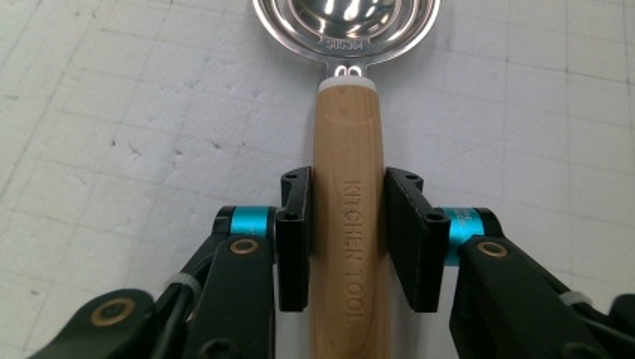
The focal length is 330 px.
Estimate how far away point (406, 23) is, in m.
0.119
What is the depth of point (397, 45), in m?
0.115
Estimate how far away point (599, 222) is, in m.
0.113
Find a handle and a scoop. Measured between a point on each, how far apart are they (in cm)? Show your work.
Handle: at (349, 283), depth ≈ 7.7 cm
Scoop: at (349, 33), depth ≈ 11.8 cm
Difference across the image ≈ 7.8 cm
Depth difference = 11.8 - 7.7 = 4.1 cm
Distance = √(difference across the image² + depth difference²) = √(7.8² + 4.1²) = 8.8 cm
